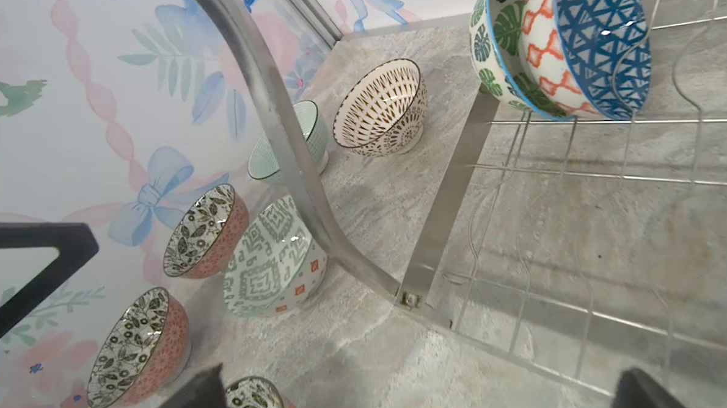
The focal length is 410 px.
For someone being photographed and looking back at this camera, is the blue-triangle bowl seen at (x=597, y=25) on their left or right?
=> left
After a vertical flip of this frame, where would the green-leaf bowl seen at (x=500, y=7) appear: left or right?
=> right
